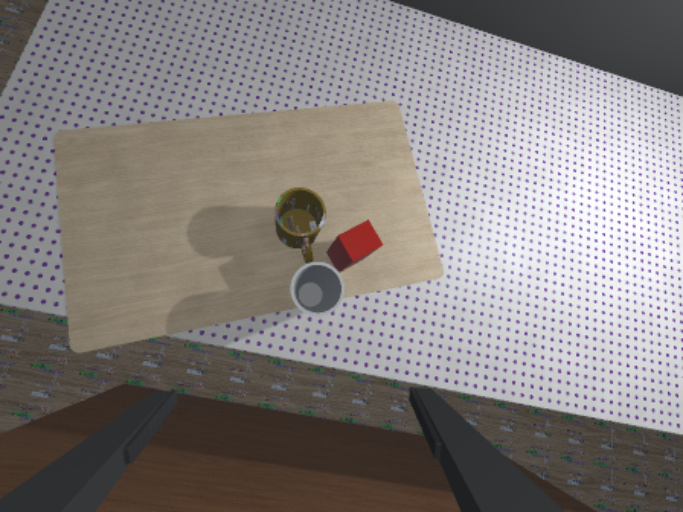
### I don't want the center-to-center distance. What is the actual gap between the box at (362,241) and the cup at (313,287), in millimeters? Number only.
24

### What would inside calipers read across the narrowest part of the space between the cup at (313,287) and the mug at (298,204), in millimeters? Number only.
13

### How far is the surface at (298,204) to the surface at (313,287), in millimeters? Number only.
144

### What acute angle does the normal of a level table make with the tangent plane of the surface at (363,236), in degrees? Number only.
90

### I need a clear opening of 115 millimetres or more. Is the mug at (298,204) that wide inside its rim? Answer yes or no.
no

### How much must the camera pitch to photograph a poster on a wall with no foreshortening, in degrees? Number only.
74

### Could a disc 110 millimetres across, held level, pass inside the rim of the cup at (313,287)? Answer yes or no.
no

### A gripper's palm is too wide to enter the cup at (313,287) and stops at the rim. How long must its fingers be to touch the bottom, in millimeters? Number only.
105

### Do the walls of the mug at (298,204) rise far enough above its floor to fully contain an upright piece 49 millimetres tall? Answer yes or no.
yes

